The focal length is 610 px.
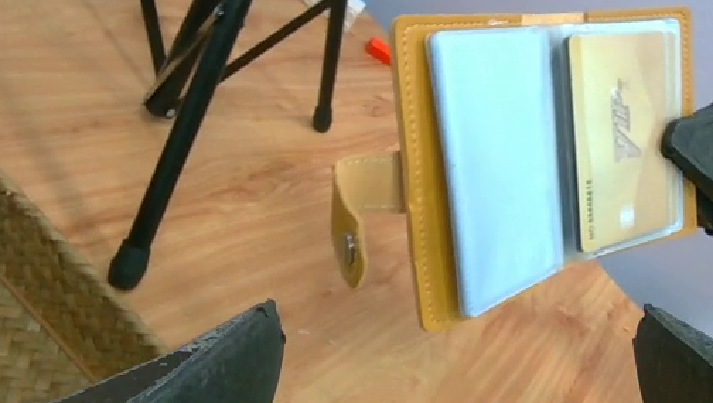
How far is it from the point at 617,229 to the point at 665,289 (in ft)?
1.867

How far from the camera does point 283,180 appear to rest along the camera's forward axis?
1.702 feet

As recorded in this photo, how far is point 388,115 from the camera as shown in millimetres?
701

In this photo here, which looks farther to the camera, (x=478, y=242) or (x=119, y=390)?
(x=478, y=242)

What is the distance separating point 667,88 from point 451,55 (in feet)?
0.385

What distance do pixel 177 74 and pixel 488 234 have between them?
0.314 metres

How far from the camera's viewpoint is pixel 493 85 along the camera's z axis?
20.6 centimetres

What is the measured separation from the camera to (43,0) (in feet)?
1.701

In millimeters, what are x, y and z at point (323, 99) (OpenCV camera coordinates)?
(-27, -90, 568)

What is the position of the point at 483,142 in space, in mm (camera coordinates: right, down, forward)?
(43, -20, 205)

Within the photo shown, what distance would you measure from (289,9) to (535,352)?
1.569 ft

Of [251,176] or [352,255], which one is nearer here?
[352,255]

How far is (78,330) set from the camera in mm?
320

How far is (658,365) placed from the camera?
120 millimetres

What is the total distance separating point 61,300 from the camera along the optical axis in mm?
319

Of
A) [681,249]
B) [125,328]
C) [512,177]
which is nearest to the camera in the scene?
[512,177]

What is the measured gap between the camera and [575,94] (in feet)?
0.743

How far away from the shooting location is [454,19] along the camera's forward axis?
197 mm

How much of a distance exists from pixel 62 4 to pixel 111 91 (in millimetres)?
96

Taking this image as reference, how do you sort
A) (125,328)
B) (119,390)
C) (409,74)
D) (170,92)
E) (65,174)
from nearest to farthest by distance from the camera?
1. (119,390)
2. (409,74)
3. (125,328)
4. (65,174)
5. (170,92)

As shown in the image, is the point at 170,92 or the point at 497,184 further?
the point at 170,92

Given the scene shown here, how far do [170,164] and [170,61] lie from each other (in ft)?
0.426

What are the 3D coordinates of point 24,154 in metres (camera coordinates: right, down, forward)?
(-0.194, -0.027, 0.406)
